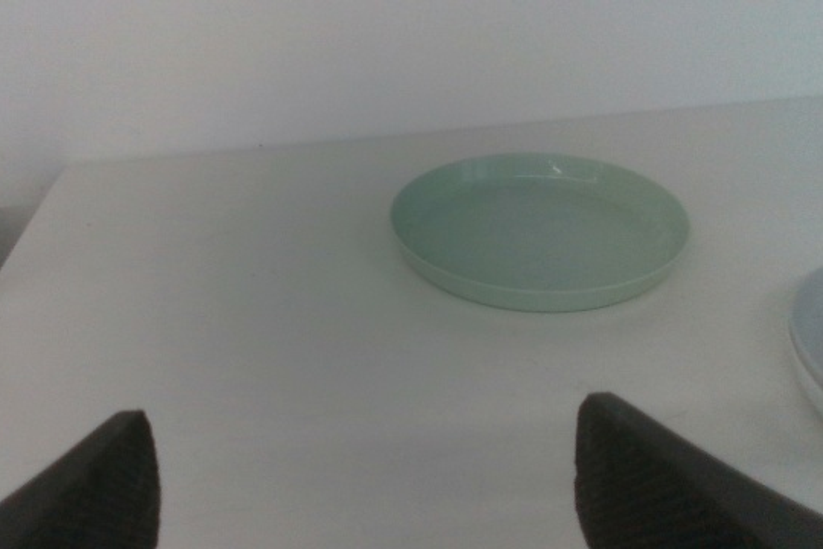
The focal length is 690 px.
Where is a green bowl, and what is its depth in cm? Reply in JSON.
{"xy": [549, 234], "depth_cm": 46.3}
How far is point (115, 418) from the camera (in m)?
0.11
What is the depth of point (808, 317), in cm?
36.1
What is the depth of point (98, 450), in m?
0.10
